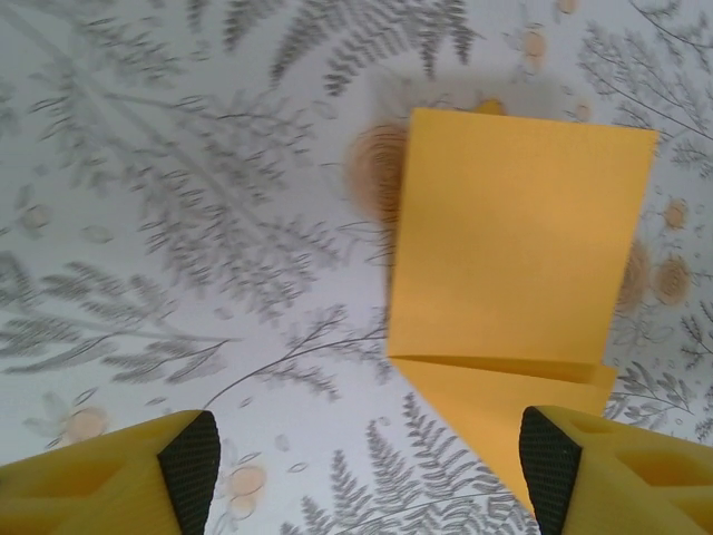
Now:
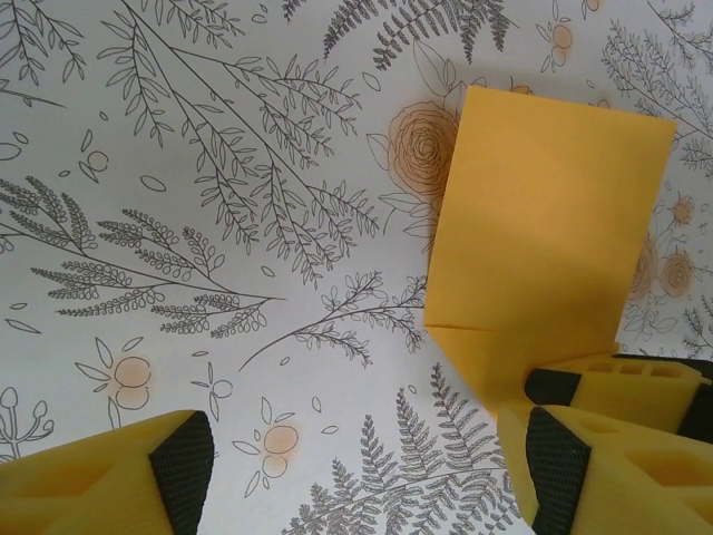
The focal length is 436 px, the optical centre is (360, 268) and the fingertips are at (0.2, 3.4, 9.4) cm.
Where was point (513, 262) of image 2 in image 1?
[481, 288]
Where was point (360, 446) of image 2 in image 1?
[330, 482]
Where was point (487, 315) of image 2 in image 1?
[458, 343]
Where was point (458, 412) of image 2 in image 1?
[435, 441]
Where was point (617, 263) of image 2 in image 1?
[597, 282]
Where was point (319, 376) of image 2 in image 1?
[283, 414]
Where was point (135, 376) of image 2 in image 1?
[89, 428]
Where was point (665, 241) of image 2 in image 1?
[657, 247]
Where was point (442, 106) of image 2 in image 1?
[404, 128]
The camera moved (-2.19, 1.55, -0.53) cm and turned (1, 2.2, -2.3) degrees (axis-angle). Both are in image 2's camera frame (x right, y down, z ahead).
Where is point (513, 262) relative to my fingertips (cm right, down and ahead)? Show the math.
Match in image 1: (481, 288)
Lens distortion: small
With the camera's turn undone = (481, 288) rotated by (-1, -2.2, 2.3) degrees = (462, 300)
Shift in x = 462 - 513 = -51 px
Pixels from centre = 462 - 360 = 102 px
Depth = (focal length * move right - pixels from centre * move ahead) / shift = (436 * (-2.19) - 102 * (-0.53)) / (-51) = (-954.84 - (-54.06)) / (-51) = -900.78 / (-51) = 17.7 cm
Right of the camera = (x - centre x) * depth / focal length = (513 - 360) * 17.7 / 436 = 6.2 cm
Down from the camera = (y - centre y) * depth / focal length = (262 - 268) * 17.7 / 436 = -0.2 cm
Offset = (right, down, depth) - fingertips = (6.2, -0.2, 17.7) - (0.2, 3.4, 9.4) = (6.0, -3.6, 8.3) cm
If I closed now, would that point be between the fingertips? no
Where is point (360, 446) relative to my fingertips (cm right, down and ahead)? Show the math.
Match in image 1: (330, 482)
Lens distortion: small
With the camera's turn undone = (330, 482) rotated by (-1, -2.2, 2.3) degrees = (304, 491)
Shift in x = 304 - 360 = -56 px
Pixels from centre = 304 - 360 = -56 px
Depth = (focal length * move right - pixels from centre * move ahead) / shift = (436 * (-2.19) - (-56) * (-0.53)) / (-56) = (-954.84 - 29.68) / (-56) = -984.52 / (-56) = 17.6 cm
Right of the camera = (x - centre x) * depth / focal length = (360 - 360) * 17.6 / 436 = 0.0 cm
Down from the camera = (y - centre y) * depth / focal length = (446 - 268) * 17.6 / 436 = 7.2 cm
Offset = (right, down, depth) - fingertips = (0.0, 7.2, 17.6) - (0.2, 3.4, 9.4) = (-0.2, 3.8, 8.2) cm
If I closed now, would that point be between the fingertips? no
